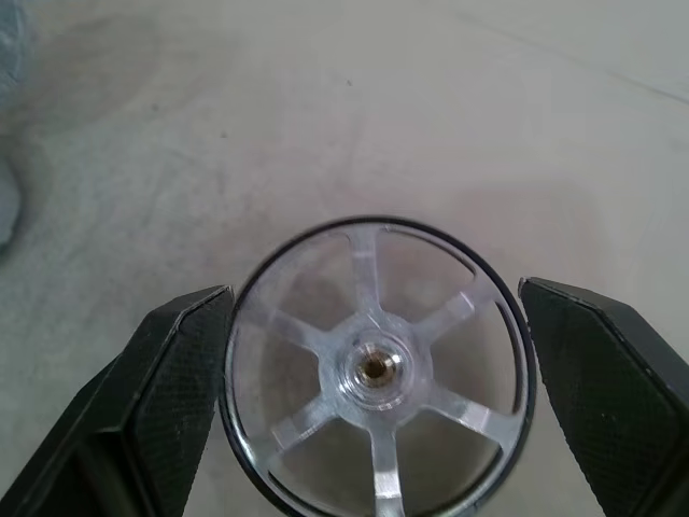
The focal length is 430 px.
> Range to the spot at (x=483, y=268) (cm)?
12.0 cm.
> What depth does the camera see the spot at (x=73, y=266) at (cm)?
16.9 cm.
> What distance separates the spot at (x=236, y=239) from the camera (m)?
0.158 m.
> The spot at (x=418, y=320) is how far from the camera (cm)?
12.4 cm.
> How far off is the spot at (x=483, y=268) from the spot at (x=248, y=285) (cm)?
7.4 cm.
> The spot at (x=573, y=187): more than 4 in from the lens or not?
Yes.
